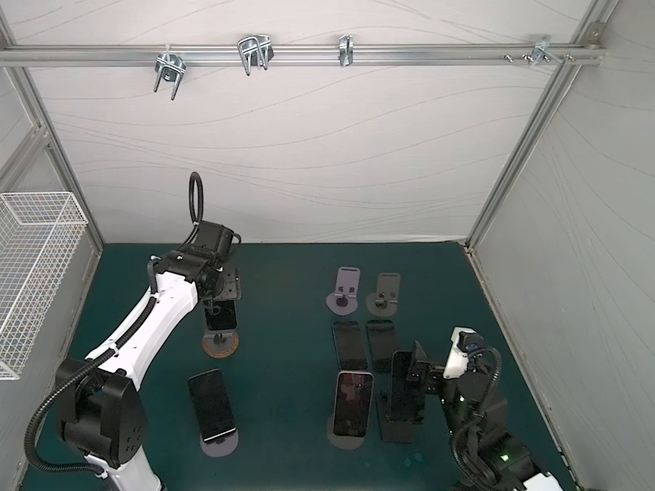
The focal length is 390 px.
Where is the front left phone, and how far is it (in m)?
(216, 417), 0.798 m
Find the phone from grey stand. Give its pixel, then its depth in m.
(379, 331), 1.037 m
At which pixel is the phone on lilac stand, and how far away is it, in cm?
(351, 351), 99.3 cm
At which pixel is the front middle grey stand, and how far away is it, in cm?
(349, 443), 85.2 cm
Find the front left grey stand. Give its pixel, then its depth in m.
(222, 447), 0.849 m
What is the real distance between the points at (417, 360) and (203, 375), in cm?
40.9
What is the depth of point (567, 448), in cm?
89.9
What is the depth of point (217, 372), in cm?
78.2
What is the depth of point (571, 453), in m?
0.890
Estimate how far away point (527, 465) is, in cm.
56.5
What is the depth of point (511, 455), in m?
0.574
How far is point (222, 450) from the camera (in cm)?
84.3
